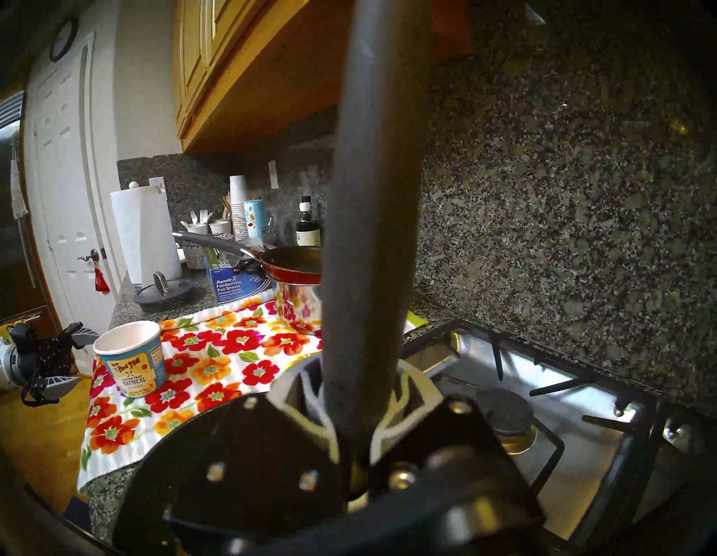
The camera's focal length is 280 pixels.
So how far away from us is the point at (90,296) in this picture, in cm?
131.9 centimeters
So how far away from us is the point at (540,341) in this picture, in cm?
40.8 centimeters
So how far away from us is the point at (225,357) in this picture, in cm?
42.9 centimeters
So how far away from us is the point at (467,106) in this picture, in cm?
41.0 centimeters
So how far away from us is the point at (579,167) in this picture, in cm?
30.9 centimeters
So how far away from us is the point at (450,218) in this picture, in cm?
49.3 centimeters
